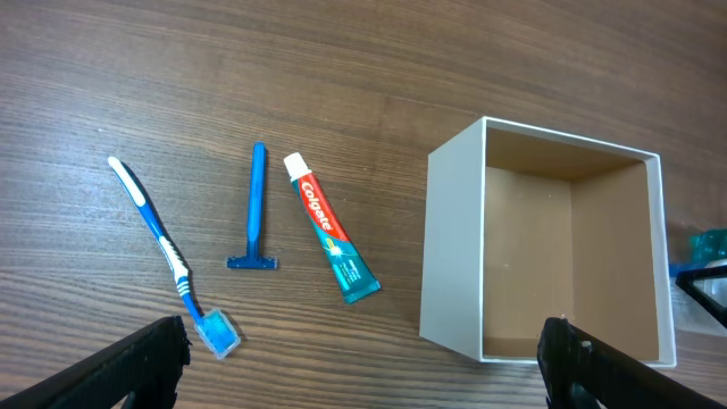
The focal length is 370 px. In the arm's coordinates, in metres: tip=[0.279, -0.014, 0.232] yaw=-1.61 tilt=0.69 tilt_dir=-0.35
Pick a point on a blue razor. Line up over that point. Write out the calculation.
Blue razor: at (251, 261)
Where the gripper would land: (293, 293)
Gap right in the picture ~ -0.038 m
Gap up in the picture ~ 0.027 m
Picture right, in the arm's axes = (cos(yaw), sin(yaw)) = (cos(-1.61), sin(-1.61)) = (-0.039, -0.999)
Picture up, in the arm's axes = (-sin(yaw), cos(yaw)) = (0.999, -0.039)
Move = gap right * picture right + gap up * picture up = -0.038 * (-0.039, -0.999) + 0.027 * (0.999, -0.039) = (0.028, 0.037) m
Target = tip + move = (0.279, -0.014) + (0.028, 0.037) = (0.307, 0.023) m
Distance to move = sqrt(0.028**2 + 0.037**2) = 0.046 m
Lined up before moving (within 0.02 m)? 0.046 >= 0.02, so no
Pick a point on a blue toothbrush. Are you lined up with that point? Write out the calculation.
Blue toothbrush: at (218, 334)
Where the gripper would land: (293, 293)
Gap right in the picture ~ -0.060 m
Gap up in the picture ~ -0.032 m
Picture right, in the arm's axes = (cos(yaw), sin(yaw)) = (cos(-1.61), sin(-1.61)) = (-0.039, -0.999)
Picture up, in the arm's axes = (-sin(yaw), cos(yaw)) = (0.999, -0.039)
Move = gap right * picture right + gap up * picture up = -0.060 * (-0.039, -0.999) + (-0.032) * (0.999, -0.039) = (-0.030, 0.061) m
Target = tip + move = (0.279, -0.014) + (-0.030, 0.061) = (0.249, 0.047) m
Distance to move = sqrt((-0.030)**2 + 0.061**2) = 0.068 m
Lined up (within 0.02 m)? 0.068 >= 0.02, so no
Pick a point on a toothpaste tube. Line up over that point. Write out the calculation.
Toothpaste tube: at (359, 284)
Where the gripper would land: (293, 293)
Gap right in the picture ~ 0.058 m
Gap up in the picture ~ 0.008 m
Picture right, in the arm's axes = (cos(yaw), sin(yaw)) = (cos(-1.61), sin(-1.61)) = (-0.039, -0.999)
Picture up, in the arm's axes = (-sin(yaw), cos(yaw)) = (0.999, -0.039)
Move = gap right * picture right + gap up * picture up = 0.058 * (-0.039, -0.999) + 0.008 * (0.999, -0.039) = (0.006, -0.058) m
Target = tip + move = (0.279, -0.014) + (0.006, -0.058) = (0.285, -0.072) m
Distance to move = sqrt(0.006**2 + (-0.058)**2) = 0.058 m
Lined up before moving (within 0.02 m)? 0.058 >= 0.02, so no
